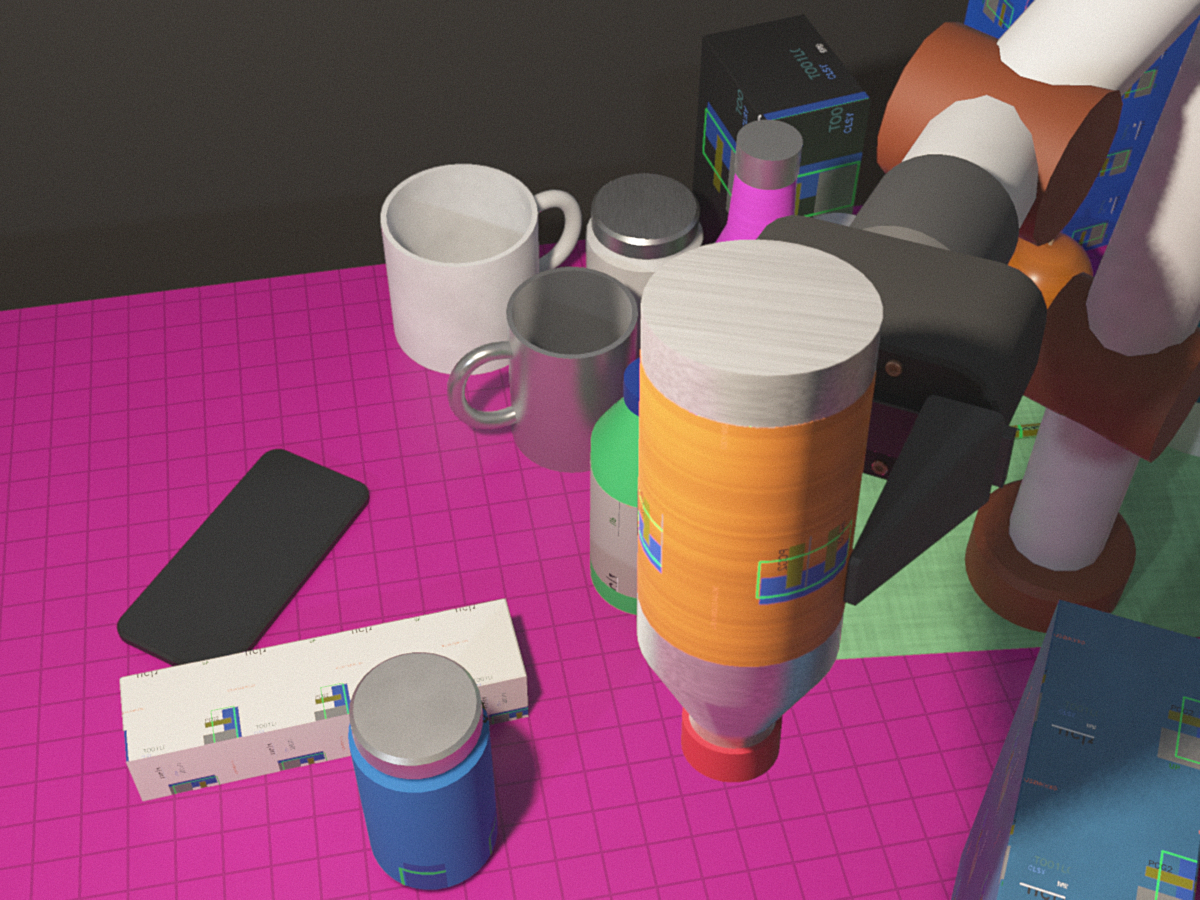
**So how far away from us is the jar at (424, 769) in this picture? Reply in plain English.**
The jar at (424, 769) sits 652 mm from the camera.

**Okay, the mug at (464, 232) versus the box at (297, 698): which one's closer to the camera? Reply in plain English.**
From the camera's viewpoint, the closer of the mug at (464, 232) and the box at (297, 698) is the box.

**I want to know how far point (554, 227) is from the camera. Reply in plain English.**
Point (554, 227) is at a depth of 1410 mm.

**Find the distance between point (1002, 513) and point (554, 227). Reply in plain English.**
Point (1002, 513) and point (554, 227) sit about 666 mm from each other.

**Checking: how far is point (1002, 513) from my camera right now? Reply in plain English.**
By my estimate, point (1002, 513) is 837 mm from the camera.

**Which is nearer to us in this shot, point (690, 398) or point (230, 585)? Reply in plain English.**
From the camera's viewpoint, the closer of point (690, 398) and point (230, 585) is point (690, 398).

